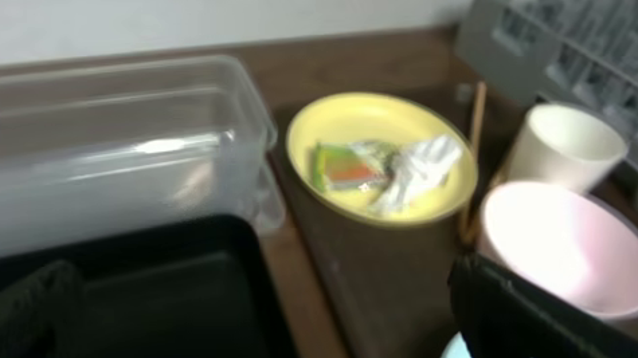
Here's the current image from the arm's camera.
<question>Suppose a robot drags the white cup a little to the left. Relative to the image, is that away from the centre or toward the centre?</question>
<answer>toward the centre</answer>
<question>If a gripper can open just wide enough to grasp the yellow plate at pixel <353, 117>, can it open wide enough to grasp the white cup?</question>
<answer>yes</answer>
